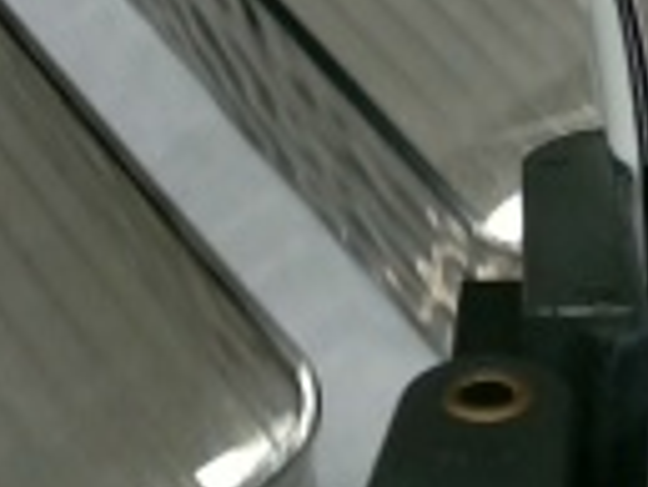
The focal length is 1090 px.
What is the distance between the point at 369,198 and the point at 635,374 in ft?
0.474

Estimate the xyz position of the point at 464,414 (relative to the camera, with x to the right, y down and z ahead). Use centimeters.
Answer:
(0.9, 1.1, 7.0)

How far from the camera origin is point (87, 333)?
0.254 metres

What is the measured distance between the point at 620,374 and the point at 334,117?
0.134m

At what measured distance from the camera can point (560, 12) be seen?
28.4 cm

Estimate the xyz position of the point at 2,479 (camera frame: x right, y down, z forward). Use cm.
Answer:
(-6.3, 4.7, 24.3)

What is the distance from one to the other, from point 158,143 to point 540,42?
0.099 m

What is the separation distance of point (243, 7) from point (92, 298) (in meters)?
0.080

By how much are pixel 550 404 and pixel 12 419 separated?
19.6 centimetres

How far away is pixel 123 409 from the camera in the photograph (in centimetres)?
24.7

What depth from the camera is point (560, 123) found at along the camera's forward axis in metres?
0.271

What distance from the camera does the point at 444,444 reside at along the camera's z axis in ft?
0.221

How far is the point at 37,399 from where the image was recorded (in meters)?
0.249

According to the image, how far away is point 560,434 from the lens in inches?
2.59

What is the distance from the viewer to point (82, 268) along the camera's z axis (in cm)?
26.0

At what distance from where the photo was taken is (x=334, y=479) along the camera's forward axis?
0.788ft

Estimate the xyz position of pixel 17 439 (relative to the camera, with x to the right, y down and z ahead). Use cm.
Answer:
(-6.1, 4.0, 24.6)
